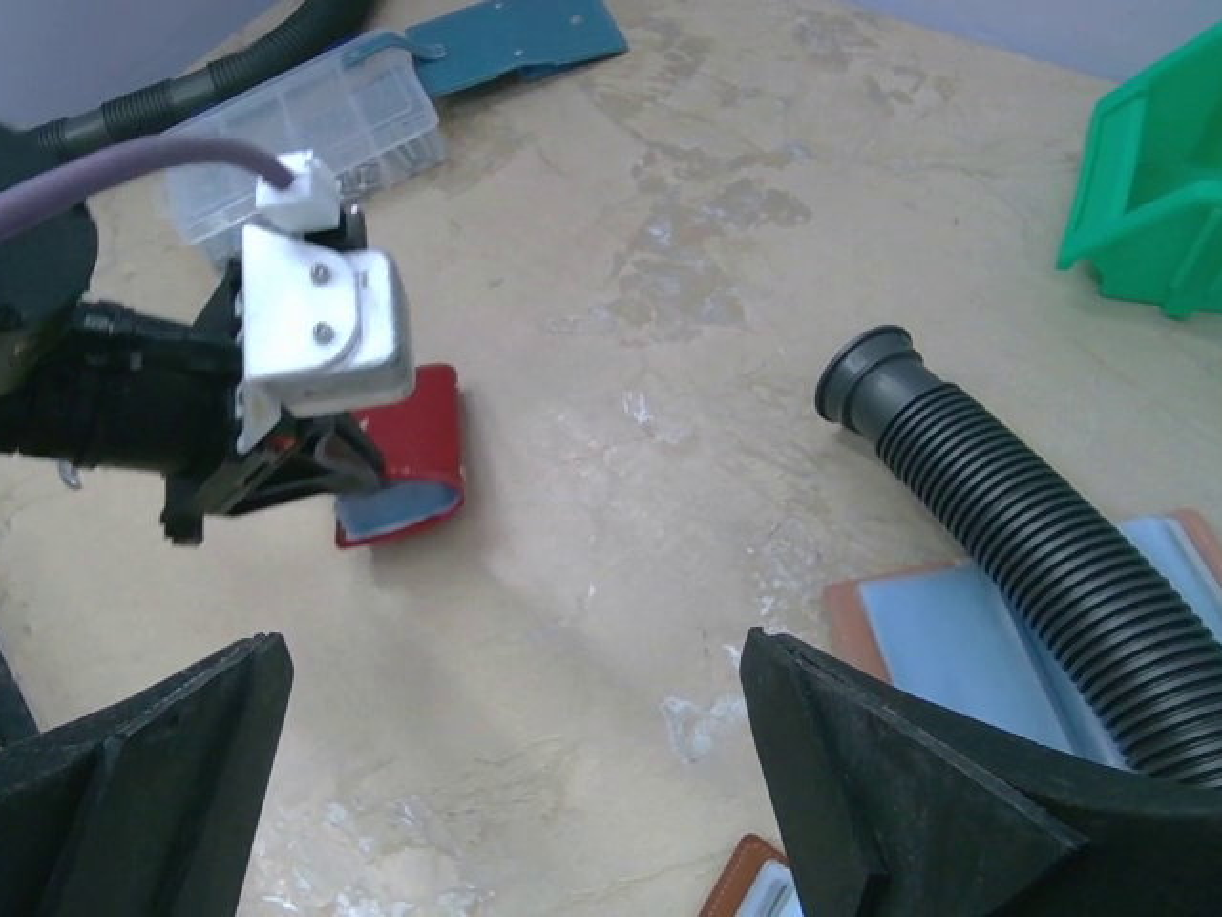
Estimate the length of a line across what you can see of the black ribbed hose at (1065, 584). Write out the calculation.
Physical span: about 4.4 cm
Edges: (1028, 617), (1121, 535)
Span in the image = sqrt((1121 - 1028)^2 + (617 - 535)^2) = 124 px
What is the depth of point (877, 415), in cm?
37.2
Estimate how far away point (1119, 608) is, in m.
0.287
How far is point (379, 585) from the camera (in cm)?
44.3
